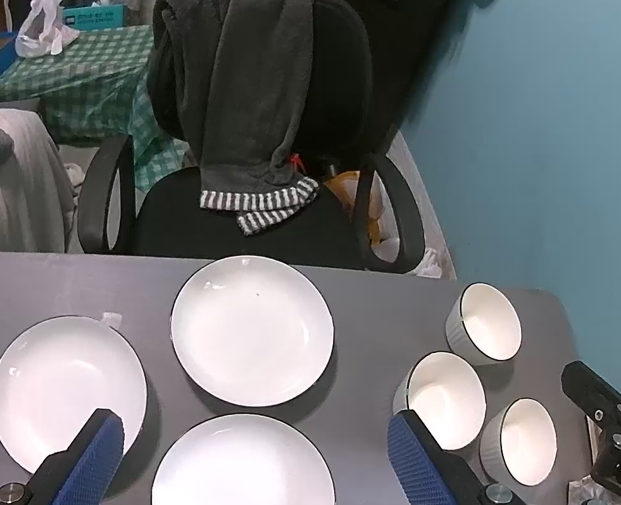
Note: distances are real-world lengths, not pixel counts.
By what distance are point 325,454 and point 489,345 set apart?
0.923 feet

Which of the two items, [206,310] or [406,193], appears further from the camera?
[406,193]

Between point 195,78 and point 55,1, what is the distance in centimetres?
125.6

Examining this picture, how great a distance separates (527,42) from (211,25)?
64.7cm

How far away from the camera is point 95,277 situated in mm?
406

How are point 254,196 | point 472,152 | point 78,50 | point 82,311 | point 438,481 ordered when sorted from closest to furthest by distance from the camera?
point 438,481 < point 82,311 < point 254,196 < point 472,152 < point 78,50

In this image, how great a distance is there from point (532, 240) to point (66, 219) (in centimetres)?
136.3

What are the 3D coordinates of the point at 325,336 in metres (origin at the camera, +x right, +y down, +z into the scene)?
(0.016, 0.088, 0.410)

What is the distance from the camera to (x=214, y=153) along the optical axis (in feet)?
2.61

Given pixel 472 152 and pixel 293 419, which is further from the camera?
pixel 472 152

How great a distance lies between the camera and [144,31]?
1.37 meters

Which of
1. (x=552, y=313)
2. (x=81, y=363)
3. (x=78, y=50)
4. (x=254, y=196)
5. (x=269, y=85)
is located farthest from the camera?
(x=78, y=50)

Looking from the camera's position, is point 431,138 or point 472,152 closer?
point 472,152

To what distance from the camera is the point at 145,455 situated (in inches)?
12.47

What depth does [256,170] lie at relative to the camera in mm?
830

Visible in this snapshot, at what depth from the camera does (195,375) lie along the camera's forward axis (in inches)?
13.67

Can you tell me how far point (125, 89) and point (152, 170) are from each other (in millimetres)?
344

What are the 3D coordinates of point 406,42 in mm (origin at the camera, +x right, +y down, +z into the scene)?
(283, -587, 957)

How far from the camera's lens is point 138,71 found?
4.033 ft

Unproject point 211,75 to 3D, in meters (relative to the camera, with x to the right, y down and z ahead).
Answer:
(-0.177, -0.347, 0.682)

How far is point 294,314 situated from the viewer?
1.421ft

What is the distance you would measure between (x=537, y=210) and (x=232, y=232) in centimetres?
61.9

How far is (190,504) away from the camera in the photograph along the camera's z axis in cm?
28.8
